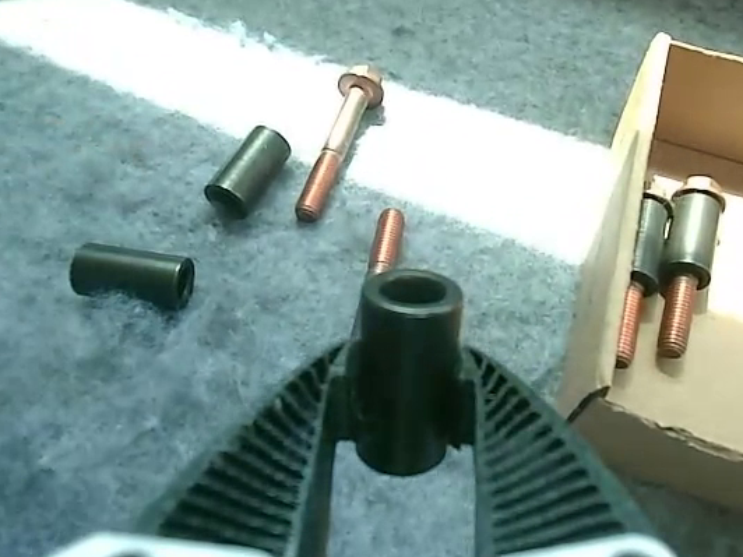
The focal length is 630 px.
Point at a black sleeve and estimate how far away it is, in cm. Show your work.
Position in the image: (408, 359)
Edges: (403, 268), (406, 475)
Size in the image = √((406 − 403)² + (475 − 268)²) = 207 px
Physical size ≈ 3.8 cm
Distance = focal length × physical size ÷ size in the image = 630 × 3.8 ÷ 207 = 11.6 cm
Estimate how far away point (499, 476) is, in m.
0.091
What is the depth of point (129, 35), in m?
0.283
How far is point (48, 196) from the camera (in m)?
0.231
